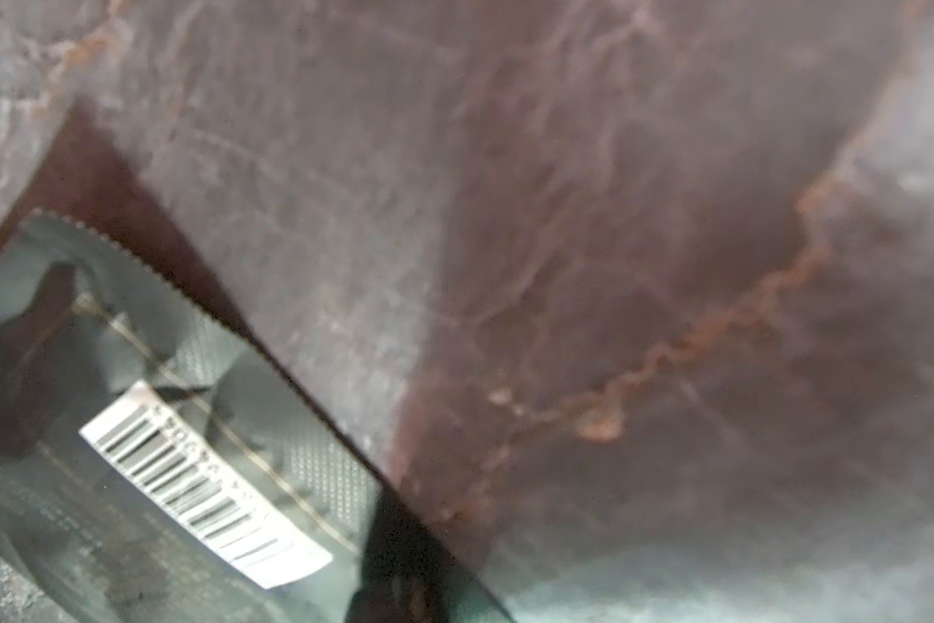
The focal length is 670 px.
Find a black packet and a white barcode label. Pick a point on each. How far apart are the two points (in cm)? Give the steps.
Black packet: at (197, 545), depth ≈ 10.6 cm
White barcode label: at (137, 433), depth ≈ 9.7 cm
Offset across the image ≈ 2.0 cm
Depth offset = 10.6 - 9.7 = 0.9 cm
Total distance = √(offset across the image² + depth offset²) = √(2.0² + 0.9²) = 2.2 cm
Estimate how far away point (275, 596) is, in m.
0.11
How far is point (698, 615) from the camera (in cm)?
7.7
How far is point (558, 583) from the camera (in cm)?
8.3
